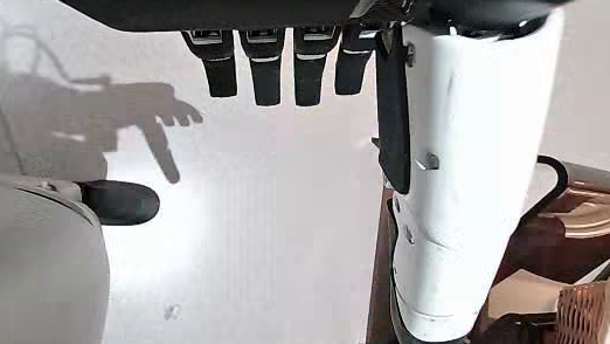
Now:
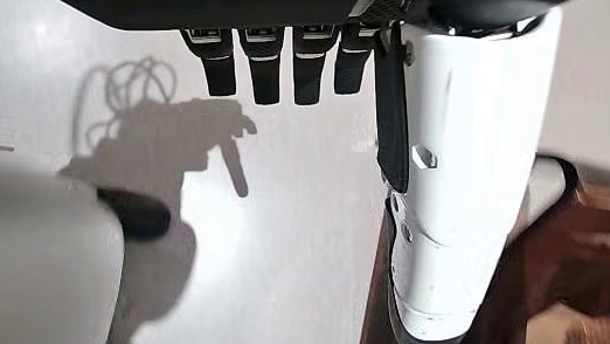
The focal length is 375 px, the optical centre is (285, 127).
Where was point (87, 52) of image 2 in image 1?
[196, 97]
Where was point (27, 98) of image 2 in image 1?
[137, 147]
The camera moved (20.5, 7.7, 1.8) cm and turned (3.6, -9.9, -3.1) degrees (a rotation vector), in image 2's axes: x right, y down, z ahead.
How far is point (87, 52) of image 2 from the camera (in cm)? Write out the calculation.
Match in image 1: (196, 97)
Lens distortion: small
With the camera's turn undone = (196, 97) rotated by (-3.6, 9.9, 3.1) degrees = (264, 118)
Shift in x = 264 - 87 = 177 px
Pixels from centre = 264 - 285 = -21 px
Depth = (focal length × move right - pixels from centre × move ahead) / shift = (375 × 20.5 - (-21) × 1.8) / 177 = (7687.5 - (-37.8)) / 177 = 7725.3 / 177 = 43.6 cm
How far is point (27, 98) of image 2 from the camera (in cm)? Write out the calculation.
Match in image 1: (137, 147)
Lens distortion: small
With the camera's turn undone = (137, 147) rotated by (-3.6, 9.9, 3.1) degrees = (206, 163)
Shift in x = 206 - 27 = 179 px
Pixels from centre = 206 - 285 = -79 px
Depth = (focal length × move right - pixels from centre × move ahead) / shift = (375 × 20.5 - (-79) × 1.8) / 179 = (7687.5 - (-142.2)) / 179 = 7829.7 / 179 = 43.7 cm
